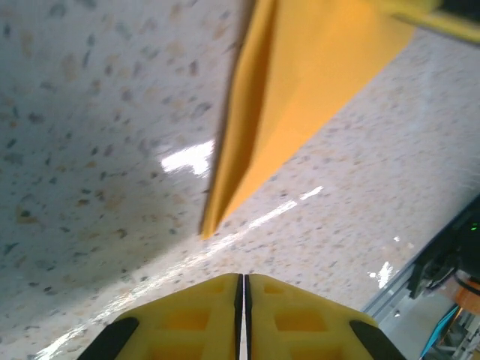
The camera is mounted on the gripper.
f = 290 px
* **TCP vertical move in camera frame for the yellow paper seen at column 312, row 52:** Up.
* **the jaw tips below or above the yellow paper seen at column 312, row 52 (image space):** Below.
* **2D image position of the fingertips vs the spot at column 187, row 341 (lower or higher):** Higher.
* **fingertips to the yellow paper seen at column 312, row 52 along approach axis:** 4.8 cm.
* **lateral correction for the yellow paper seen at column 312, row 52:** Right.
